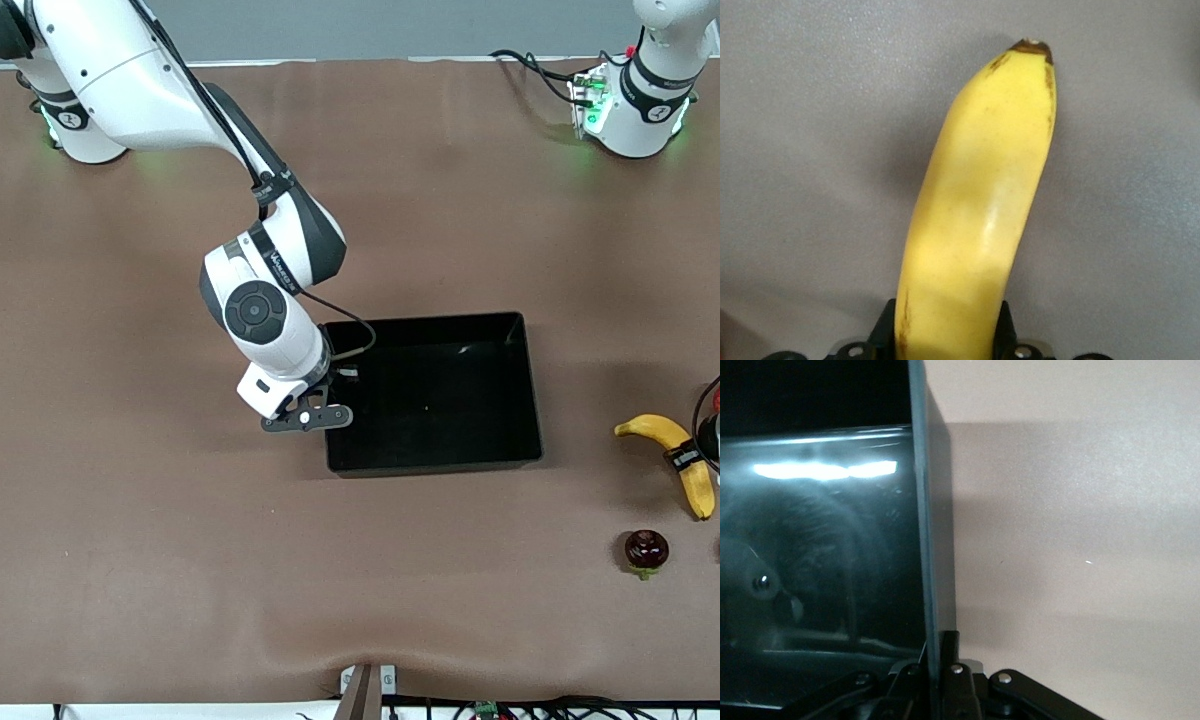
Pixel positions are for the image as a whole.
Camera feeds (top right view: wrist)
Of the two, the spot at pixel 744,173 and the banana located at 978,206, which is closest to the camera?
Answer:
the banana located at 978,206
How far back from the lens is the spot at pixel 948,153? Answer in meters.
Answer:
0.122 m
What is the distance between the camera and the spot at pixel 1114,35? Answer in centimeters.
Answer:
14.1 cm
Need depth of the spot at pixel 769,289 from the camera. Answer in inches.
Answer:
6.5 in
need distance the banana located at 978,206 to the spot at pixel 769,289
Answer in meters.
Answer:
0.106 m
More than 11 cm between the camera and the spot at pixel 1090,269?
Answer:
yes
